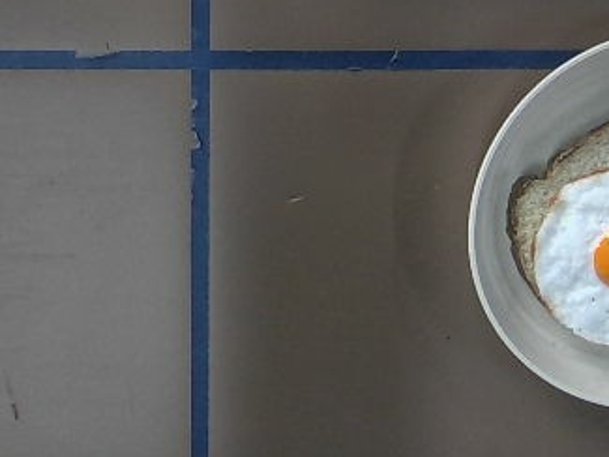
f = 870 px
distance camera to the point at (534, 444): 0.510 metres
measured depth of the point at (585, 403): 0.508 metres
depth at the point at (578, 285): 0.464 metres
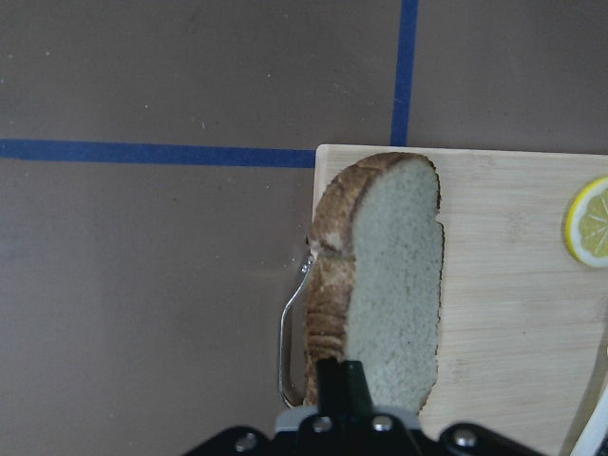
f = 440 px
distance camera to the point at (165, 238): 0.236 metres
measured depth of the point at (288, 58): 0.229 metres
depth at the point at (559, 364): 0.294 metres
